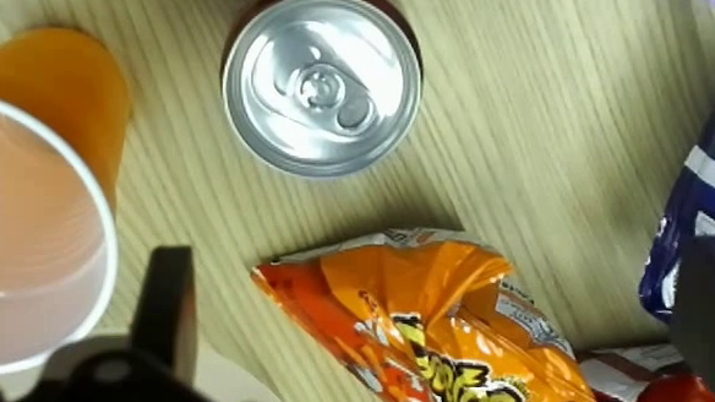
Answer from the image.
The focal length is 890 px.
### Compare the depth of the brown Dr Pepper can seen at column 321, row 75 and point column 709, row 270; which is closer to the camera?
Point column 709, row 270.

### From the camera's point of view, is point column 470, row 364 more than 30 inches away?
No.

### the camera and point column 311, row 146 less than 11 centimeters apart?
No.

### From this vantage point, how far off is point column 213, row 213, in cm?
37.5 centimeters.

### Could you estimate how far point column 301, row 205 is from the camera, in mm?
375 millimeters.

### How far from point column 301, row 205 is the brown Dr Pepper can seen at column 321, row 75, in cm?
14.0 centimeters.

